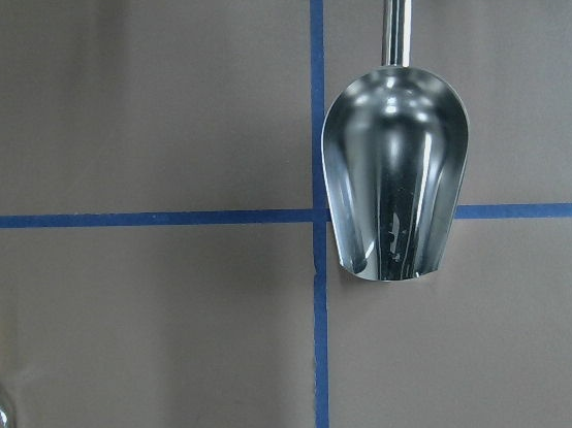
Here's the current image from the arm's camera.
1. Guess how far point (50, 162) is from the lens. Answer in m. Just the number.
0.382
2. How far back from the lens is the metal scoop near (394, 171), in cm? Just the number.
32.1
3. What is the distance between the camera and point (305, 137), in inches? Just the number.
14.3
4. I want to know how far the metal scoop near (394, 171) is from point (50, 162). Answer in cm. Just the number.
26.7
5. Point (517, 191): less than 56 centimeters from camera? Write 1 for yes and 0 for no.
1
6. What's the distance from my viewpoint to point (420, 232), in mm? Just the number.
325
